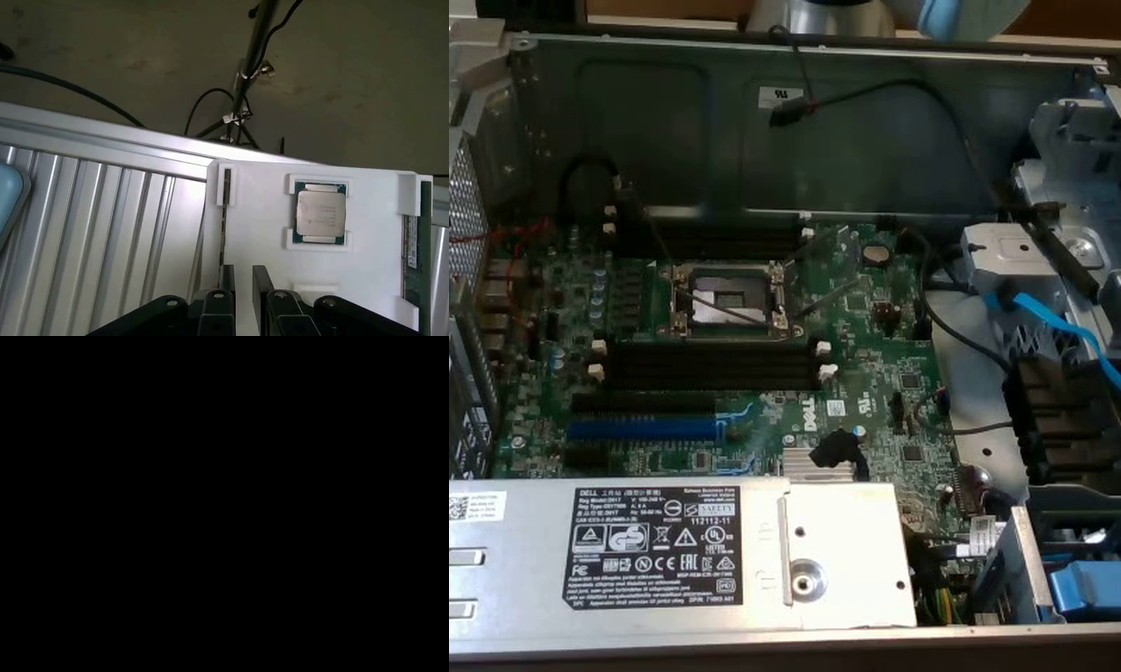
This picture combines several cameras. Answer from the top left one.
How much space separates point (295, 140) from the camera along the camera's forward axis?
114.3 cm

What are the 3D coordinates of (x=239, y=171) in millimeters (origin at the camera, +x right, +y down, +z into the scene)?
(14, 1, 246)

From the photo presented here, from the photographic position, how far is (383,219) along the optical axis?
0.819 feet

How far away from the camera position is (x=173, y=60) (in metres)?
1.152

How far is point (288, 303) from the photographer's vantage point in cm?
10.2

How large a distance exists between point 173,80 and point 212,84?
161mm

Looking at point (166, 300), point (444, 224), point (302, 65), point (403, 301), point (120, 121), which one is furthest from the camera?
point (302, 65)

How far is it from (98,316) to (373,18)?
1.514 metres

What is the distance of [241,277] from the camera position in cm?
23.9

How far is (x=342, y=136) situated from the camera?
115.8 cm

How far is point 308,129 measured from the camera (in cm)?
115.2

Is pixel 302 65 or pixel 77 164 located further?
pixel 302 65

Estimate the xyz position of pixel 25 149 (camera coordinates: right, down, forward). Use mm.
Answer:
(-179, -20, 245)

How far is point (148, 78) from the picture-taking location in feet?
3.732

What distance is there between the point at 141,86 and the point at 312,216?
1063 mm

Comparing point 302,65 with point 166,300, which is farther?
point 302,65

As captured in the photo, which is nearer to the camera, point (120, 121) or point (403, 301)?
point (403, 301)

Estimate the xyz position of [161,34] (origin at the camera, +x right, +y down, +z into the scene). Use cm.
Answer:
(-26.3, -57.9, 116.0)

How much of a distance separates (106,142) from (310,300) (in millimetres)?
225

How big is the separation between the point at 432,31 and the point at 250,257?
5.067ft

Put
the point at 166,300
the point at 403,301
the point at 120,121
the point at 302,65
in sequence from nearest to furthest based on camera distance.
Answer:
the point at 166,300 → the point at 403,301 → the point at 120,121 → the point at 302,65

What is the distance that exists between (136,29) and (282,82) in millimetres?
656

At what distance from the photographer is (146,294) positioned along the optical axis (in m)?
0.243
